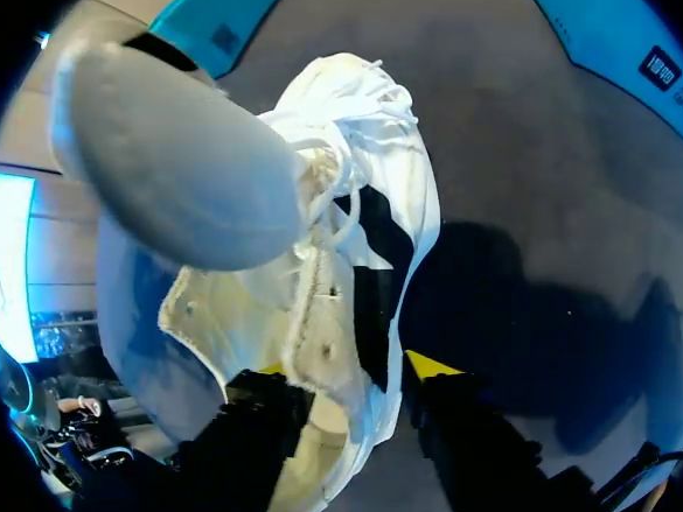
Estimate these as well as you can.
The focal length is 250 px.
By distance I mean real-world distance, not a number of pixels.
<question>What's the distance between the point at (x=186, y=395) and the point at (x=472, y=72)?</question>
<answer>48.9 cm</answer>
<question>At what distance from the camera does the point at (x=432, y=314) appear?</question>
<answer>15.1 cm</answer>
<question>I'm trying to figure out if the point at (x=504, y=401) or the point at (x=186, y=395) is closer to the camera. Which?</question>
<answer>the point at (x=504, y=401)</answer>
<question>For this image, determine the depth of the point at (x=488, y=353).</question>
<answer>13.5 cm</answer>
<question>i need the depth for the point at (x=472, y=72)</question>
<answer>14.1 cm</answer>
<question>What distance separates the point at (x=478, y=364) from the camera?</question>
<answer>13.7 cm</answer>
